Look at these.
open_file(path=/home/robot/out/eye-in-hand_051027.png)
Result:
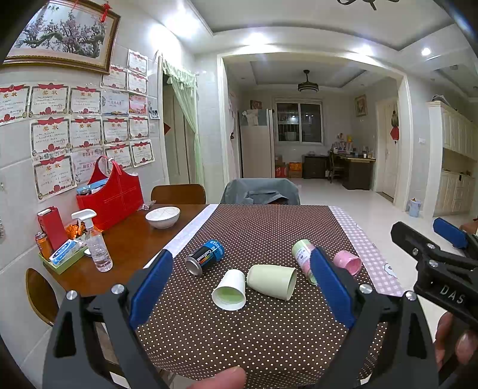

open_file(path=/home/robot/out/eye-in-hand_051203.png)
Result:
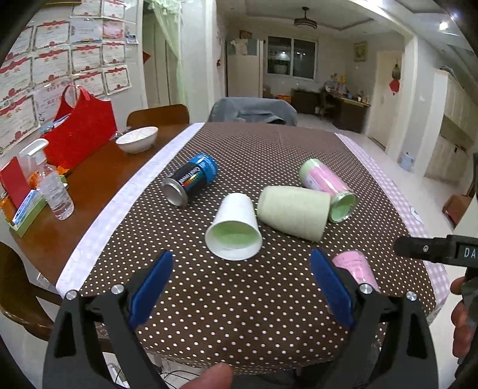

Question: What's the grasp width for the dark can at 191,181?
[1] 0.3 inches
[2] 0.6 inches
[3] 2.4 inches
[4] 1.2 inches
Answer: 3

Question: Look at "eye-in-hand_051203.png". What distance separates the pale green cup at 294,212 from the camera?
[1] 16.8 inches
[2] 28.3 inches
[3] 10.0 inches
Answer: 3

